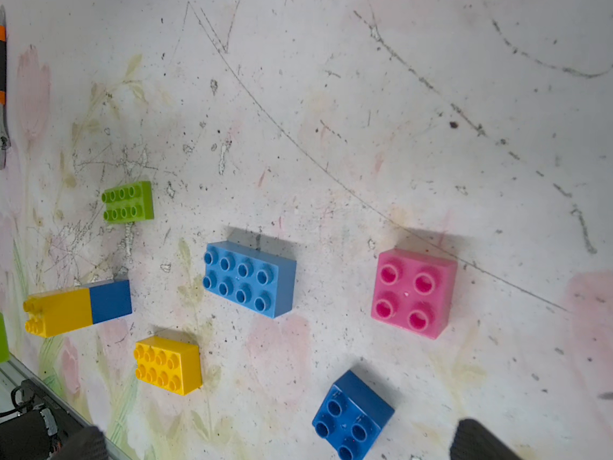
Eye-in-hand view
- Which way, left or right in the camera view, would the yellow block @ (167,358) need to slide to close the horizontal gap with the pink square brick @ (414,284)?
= right
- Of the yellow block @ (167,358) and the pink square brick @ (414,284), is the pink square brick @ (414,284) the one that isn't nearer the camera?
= no
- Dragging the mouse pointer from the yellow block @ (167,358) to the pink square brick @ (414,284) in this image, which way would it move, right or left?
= right
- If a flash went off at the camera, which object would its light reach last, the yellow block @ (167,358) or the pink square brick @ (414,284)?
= the yellow block
